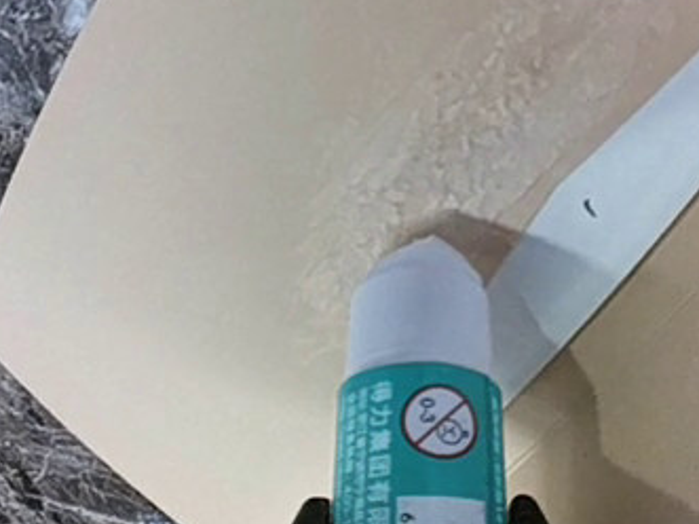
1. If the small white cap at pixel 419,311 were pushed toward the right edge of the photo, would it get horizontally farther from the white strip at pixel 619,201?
no
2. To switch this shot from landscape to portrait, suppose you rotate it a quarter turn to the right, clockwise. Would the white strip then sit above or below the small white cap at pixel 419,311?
below
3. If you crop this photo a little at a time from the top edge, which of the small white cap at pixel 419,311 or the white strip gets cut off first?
the white strip
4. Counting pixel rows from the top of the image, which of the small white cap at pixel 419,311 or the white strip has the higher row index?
the small white cap
